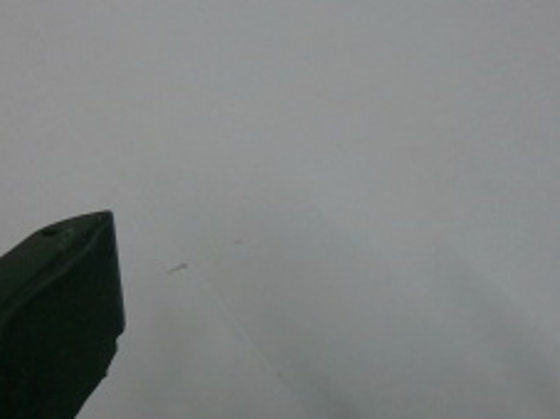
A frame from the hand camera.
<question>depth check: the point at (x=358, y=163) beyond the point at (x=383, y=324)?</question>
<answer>Yes.</answer>
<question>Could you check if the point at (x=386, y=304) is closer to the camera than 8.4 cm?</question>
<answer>No.</answer>
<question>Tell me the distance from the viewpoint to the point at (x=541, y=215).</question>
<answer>18.0 cm.</answer>
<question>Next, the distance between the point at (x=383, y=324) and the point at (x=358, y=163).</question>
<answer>6.1 cm.</answer>
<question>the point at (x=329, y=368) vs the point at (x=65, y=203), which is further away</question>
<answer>The point at (x=65, y=203).</answer>
